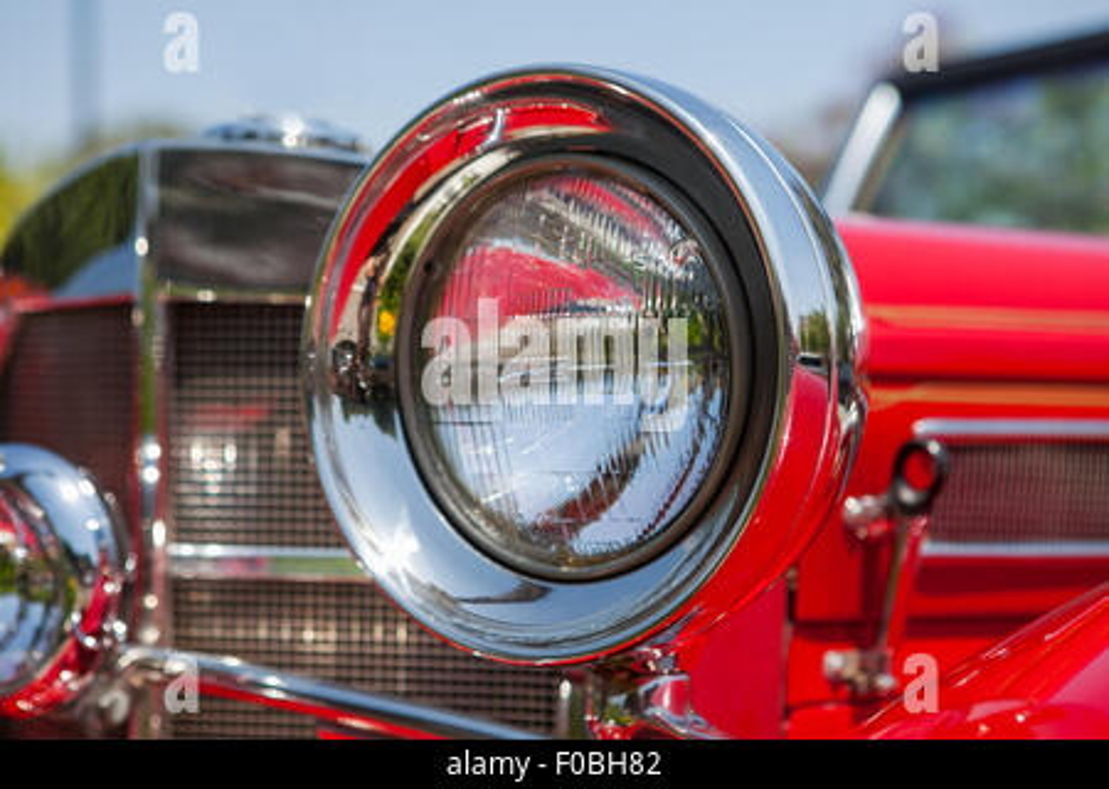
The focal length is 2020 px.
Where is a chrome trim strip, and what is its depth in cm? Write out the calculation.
Location: (149, 442)
Opposite edges: (149, 146), (154, 733)
Size in the image = sqrt((154 - 149)^2 + (733 - 146)^2) = 587 px
Real size ≈ 37.2 cm
Depth = focal length * real size / size in the image = 2020 * 37.2 / 587 = 128.0 cm
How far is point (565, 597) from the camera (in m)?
0.993
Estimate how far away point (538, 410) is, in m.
1.008
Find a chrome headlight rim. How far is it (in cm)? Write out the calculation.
Location: (380, 432)
Opposite edges: (464, 644), (691, 97)
Size in the image = sqrt((691 - 464)^2 + (644 - 97)^2) = 592 px
Real size ≈ 28.8 cm
Depth = focal length * real size / size in the image = 2020 * 28.8 / 592 = 98.3 cm
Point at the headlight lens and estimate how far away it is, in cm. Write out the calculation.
Location: (572, 371)
Opposite edges: (563, 573), (582, 163)
Size in the image = sqrt((582 - 563)^2 + (573 - 163)^2) = 410 px
Real size ≈ 20.3 cm
Depth = focal length * real size / size in the image = 2020 * 20.3 / 410 = 100.0 cm
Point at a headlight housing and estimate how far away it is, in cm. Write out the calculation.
Location: (577, 366)
Opposite edges: (553, 662), (607, 75)
Size in the image = sqrt((607 - 553)^2 + (662 - 75)^2) = 589 px
Real size ≈ 29.0 cm
Depth = focal length * real size / size in the image = 2020 * 29.0 / 589 = 99.5 cm
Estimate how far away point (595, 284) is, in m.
0.992
